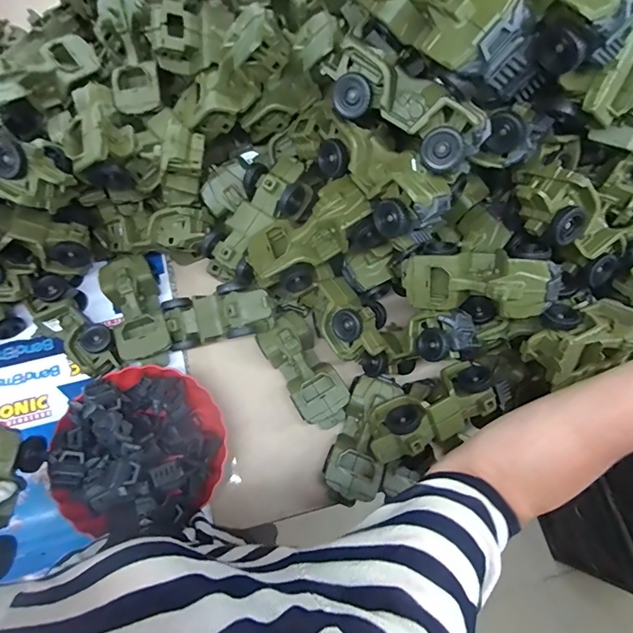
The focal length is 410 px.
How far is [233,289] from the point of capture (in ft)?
1.92

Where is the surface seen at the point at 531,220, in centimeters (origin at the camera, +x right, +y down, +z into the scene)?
(25.6, -11.4, 48.8)

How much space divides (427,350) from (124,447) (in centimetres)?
43.6

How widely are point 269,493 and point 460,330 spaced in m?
0.39

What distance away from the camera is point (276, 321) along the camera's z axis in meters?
0.64

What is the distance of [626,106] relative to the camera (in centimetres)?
42.9

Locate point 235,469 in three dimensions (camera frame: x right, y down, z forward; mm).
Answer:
(-130, 247, 662)

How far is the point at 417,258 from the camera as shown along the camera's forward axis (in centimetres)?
54.3

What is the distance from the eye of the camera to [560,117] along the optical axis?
467 millimetres

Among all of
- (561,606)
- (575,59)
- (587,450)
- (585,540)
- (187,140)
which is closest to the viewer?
(587,450)

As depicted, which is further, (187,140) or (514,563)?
(514,563)

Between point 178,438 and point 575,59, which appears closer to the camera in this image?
point 575,59

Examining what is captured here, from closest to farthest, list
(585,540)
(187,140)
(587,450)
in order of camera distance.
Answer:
(587,450), (187,140), (585,540)

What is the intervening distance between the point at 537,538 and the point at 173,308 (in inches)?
52.20

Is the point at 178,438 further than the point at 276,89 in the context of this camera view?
Yes

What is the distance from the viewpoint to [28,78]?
0.61 metres

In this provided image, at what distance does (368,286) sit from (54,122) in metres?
0.57

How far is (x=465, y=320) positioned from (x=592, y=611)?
123.1 centimetres

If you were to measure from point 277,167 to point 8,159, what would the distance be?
324mm

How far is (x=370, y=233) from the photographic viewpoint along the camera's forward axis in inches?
20.71

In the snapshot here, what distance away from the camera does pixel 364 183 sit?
49.4 cm

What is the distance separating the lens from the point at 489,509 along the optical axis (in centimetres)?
31.6

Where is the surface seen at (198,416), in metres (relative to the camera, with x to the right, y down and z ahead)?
(-0.189, 0.160, 0.654)
